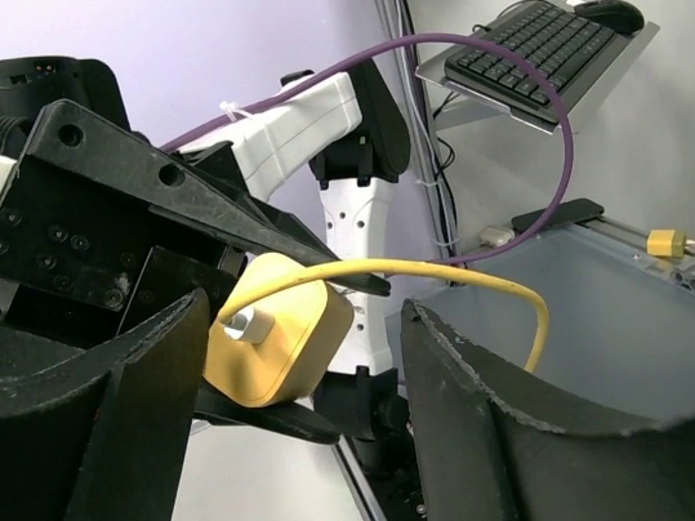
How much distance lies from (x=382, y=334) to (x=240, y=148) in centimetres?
25.5

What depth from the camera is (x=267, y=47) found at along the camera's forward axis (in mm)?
669

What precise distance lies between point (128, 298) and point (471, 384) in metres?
0.14

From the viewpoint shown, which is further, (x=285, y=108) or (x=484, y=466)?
(x=285, y=108)

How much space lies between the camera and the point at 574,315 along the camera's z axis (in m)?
0.71

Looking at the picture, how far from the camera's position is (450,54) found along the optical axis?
604mm

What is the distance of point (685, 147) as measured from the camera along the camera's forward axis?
3.569 feet

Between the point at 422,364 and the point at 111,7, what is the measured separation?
65.0cm

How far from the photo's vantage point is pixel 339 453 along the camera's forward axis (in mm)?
623

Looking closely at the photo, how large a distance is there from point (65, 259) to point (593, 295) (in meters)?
0.72

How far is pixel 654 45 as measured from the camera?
970mm

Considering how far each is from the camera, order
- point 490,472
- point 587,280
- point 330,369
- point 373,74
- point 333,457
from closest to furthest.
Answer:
point 490,472 → point 373,74 → point 330,369 → point 333,457 → point 587,280

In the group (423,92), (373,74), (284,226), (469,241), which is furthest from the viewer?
(469,241)

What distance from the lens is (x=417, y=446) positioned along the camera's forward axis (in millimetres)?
126

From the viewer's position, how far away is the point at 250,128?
352 millimetres

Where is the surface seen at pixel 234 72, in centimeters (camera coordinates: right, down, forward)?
(-15.3, -25.2, 66.4)

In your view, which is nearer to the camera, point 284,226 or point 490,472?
point 490,472

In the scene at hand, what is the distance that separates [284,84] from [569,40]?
41.7 cm

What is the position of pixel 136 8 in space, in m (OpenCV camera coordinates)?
(-0.260, -0.310, 0.597)

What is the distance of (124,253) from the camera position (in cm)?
18.1

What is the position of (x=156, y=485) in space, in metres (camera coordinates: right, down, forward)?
(-0.040, 0.047, 0.105)

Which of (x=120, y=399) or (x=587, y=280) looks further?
(x=587, y=280)

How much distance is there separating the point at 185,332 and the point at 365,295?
37.5 cm
